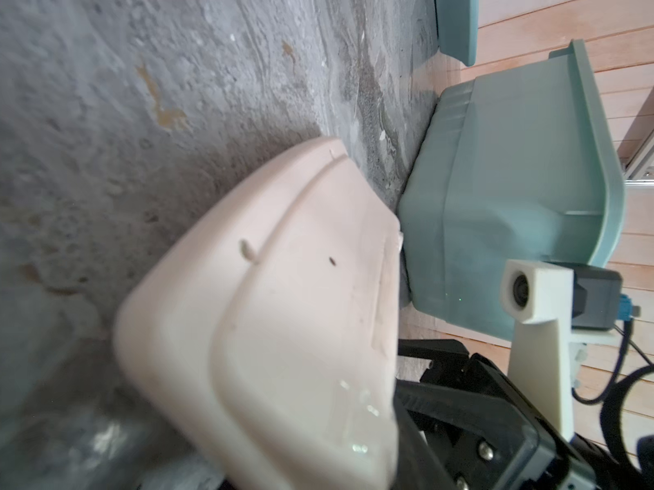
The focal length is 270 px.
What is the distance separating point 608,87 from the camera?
0.523m

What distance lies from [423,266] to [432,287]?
27mm

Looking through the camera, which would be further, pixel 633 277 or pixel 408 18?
pixel 633 277

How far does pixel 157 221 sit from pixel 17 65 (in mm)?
35

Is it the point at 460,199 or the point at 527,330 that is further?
the point at 460,199

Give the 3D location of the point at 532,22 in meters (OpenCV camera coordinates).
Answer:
(0.351, -0.356, 0.465)

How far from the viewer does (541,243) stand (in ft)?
0.599

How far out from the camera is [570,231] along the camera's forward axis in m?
0.169

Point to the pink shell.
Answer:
(288,318)

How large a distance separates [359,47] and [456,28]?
0.698 ft

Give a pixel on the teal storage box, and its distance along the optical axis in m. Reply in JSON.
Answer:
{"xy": [522, 190], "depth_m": 0.188}

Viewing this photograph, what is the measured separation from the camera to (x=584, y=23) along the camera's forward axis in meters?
0.451

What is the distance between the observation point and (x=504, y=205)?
0.188 m

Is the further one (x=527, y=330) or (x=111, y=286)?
(x=527, y=330)

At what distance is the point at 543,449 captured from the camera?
83 mm

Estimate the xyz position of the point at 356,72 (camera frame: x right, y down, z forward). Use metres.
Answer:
(0.017, -0.093, 0.161)

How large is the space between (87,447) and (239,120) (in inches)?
3.58

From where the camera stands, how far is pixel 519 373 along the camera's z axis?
0.516ft

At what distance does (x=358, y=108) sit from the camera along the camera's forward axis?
0.167 metres
